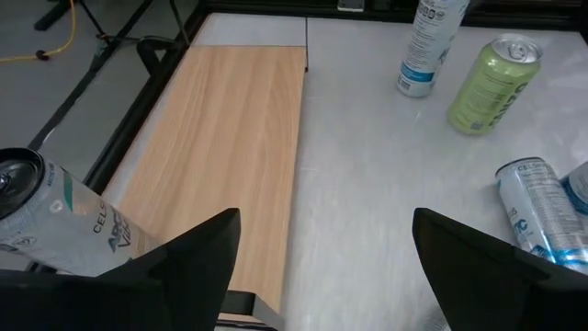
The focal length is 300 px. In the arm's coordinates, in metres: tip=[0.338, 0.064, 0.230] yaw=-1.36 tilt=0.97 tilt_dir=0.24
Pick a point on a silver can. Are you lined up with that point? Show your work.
Silver can: at (552, 237)
Where the gripper would land if lowered vertically: (316, 323)
Error right in the picture: about 0.234 m
Error up in the picture: about 0.065 m
Picture right, in the arm's axes = (cos(yaw), sin(yaw)) = (cos(-1.36), sin(-1.36)) = (0.209, -0.978)
Picture up, in the arm's axes = (-sin(yaw), cos(yaw)) = (0.978, 0.209)
Move = error right * picture right + error up * picture up = 0.234 * (0.209, -0.978) + 0.065 * (0.978, 0.209) = (0.112, -0.215) m
Goal = tip + move = (0.338, 0.064) + (0.112, -0.215) = (0.450, -0.151) m
Length of the move = sqrt(0.112^2 + (-0.215)^2) = 0.242 m
Lined up (within 0.02 m)? 0.242 >= 0.02, so no
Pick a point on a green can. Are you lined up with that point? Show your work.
Green can: at (505, 68)
Where the gripper would land if lowered vertically: (316, 323)
Error right in the picture: about 0.223 m
Error up in the picture: about 0.238 m
Picture right, in the arm's axes = (cos(yaw), sin(yaw)) = (cos(-1.36), sin(-1.36)) = (0.209, -0.978)
Picture up, in the arm's axes = (-sin(yaw), cos(yaw)) = (0.978, 0.209)
Move = error right * picture right + error up * picture up = 0.223 * (0.209, -0.978) + 0.238 * (0.978, 0.209) = (0.279, -0.168) m
Goal = tip + move = (0.338, 0.064) + (0.279, -0.168) = (0.617, -0.104) m
Length of the move = sqrt(0.279^2 + (-0.168)^2) = 0.326 m
Lined up (within 0.02 m)? 0.326 >= 0.02, so no
